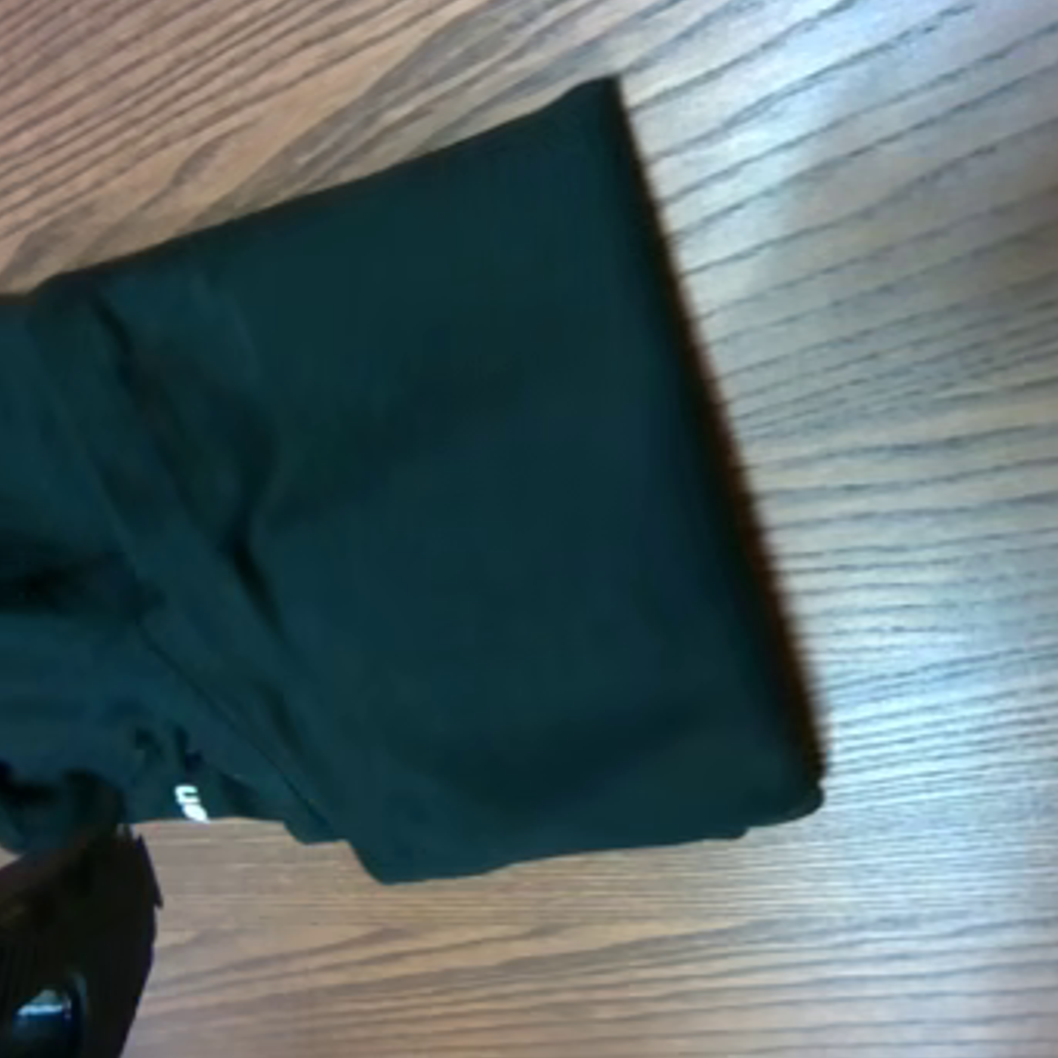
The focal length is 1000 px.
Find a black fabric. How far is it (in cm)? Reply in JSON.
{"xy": [242, 519], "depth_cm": 31.1}
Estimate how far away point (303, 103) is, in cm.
25.9
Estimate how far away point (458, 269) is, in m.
0.258
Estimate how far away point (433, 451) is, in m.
0.277
